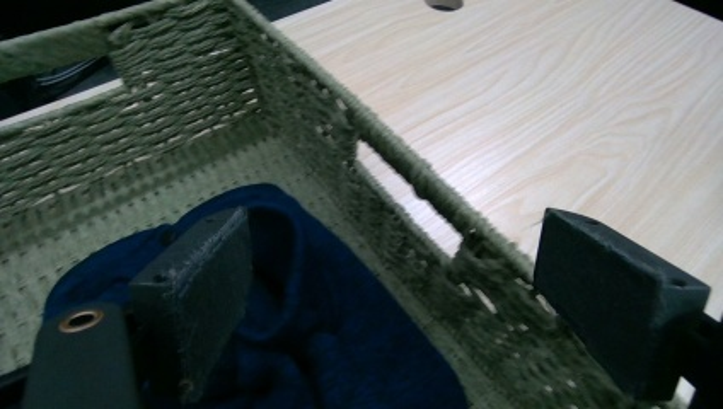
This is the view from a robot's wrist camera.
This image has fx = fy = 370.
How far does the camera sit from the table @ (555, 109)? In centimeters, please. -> 36.0 cm.
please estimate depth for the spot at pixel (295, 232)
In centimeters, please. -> 19.1 cm.
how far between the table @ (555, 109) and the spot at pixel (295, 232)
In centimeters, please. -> 30.0 cm.
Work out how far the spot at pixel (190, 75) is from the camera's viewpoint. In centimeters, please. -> 27.7 cm.
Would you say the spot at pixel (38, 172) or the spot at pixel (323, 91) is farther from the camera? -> The spot at pixel (38, 172).
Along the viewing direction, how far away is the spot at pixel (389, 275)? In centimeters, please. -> 25.5 cm.
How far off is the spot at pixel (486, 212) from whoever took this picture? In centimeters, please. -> 29.1 cm.
